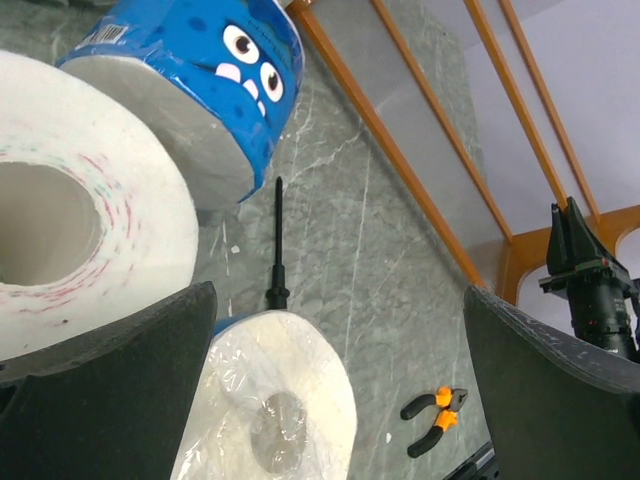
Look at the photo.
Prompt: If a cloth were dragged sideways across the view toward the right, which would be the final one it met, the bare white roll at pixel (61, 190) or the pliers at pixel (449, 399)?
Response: The pliers.

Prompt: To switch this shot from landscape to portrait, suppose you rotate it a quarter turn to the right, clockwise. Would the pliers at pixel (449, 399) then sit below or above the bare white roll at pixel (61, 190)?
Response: Below.

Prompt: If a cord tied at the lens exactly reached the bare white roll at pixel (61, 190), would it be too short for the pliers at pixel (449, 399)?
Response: Yes.

